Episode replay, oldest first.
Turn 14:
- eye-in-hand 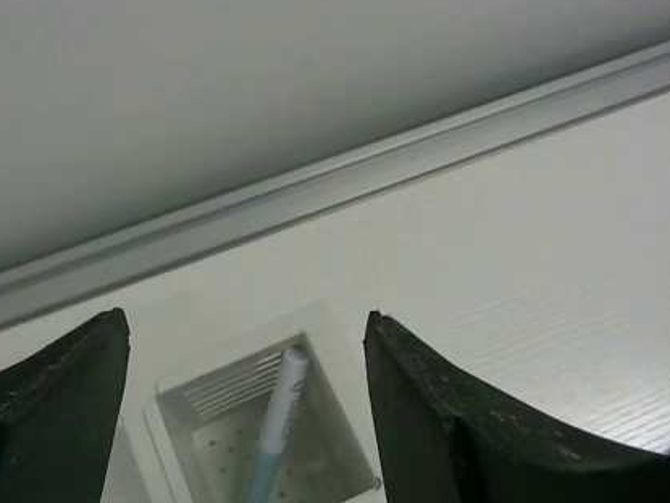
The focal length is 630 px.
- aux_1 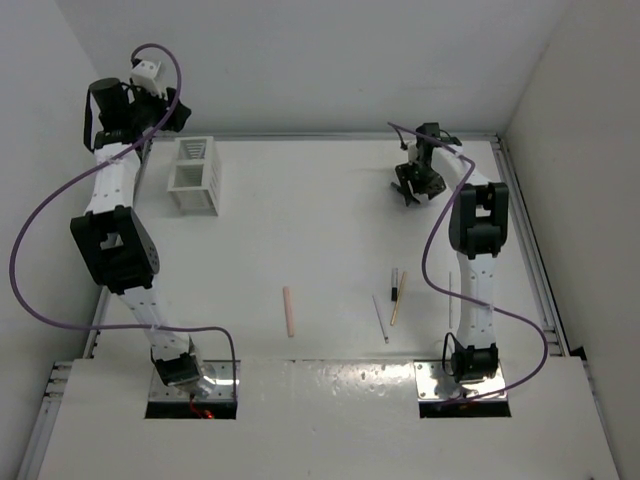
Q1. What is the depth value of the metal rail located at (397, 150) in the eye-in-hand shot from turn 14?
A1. Around 20.1 in

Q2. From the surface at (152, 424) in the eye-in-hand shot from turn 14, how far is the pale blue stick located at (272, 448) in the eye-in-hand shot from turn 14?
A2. Around 2.7 in

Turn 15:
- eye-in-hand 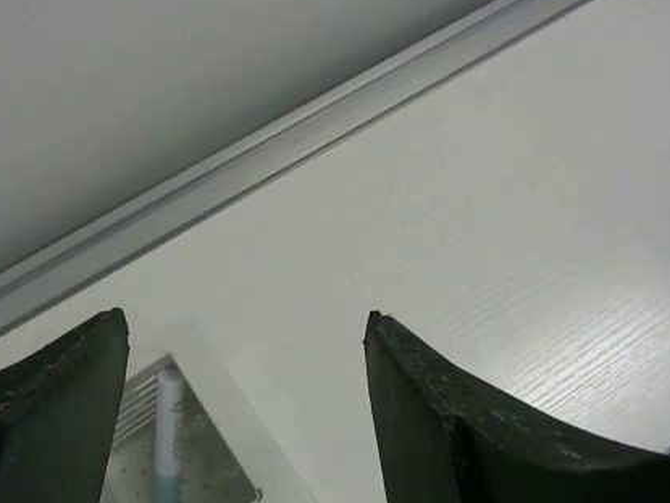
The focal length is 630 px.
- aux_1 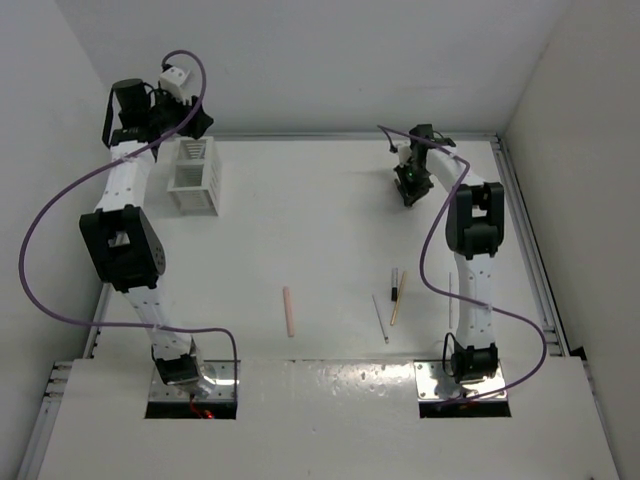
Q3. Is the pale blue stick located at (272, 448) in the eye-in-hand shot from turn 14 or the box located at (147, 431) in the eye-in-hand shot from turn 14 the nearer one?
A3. The box

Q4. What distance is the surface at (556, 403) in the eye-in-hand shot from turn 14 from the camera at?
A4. Around 16.3 in

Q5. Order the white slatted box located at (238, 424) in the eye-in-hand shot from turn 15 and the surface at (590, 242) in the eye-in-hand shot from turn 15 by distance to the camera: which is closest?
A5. The white slatted box located at (238, 424) in the eye-in-hand shot from turn 15

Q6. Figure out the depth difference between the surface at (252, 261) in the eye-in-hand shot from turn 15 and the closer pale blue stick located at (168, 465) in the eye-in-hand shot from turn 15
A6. Around 5.3 in

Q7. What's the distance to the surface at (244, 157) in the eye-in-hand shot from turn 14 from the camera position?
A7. Around 19.0 in

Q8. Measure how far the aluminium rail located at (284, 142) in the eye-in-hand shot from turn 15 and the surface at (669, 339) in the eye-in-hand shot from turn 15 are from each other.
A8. Around 11.6 in

